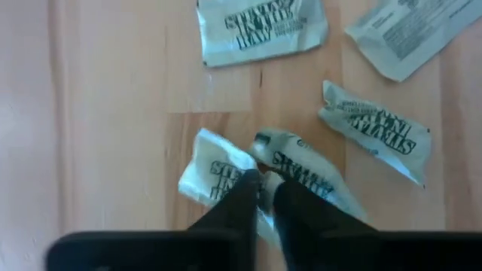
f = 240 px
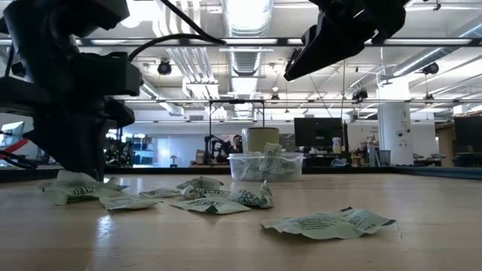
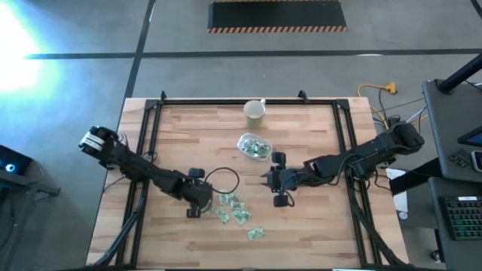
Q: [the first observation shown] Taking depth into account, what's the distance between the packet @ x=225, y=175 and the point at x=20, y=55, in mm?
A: about 123 millimeters
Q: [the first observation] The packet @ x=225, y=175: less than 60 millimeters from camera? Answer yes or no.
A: no
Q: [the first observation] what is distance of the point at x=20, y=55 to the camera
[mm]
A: about 125 millimeters
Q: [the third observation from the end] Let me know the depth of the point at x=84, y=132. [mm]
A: about 122 millimeters
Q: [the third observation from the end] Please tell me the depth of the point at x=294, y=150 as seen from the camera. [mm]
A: about 105 millimeters
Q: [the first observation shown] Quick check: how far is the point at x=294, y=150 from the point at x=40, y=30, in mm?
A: about 141 millimeters
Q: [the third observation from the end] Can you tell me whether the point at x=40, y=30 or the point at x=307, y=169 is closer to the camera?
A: the point at x=307, y=169
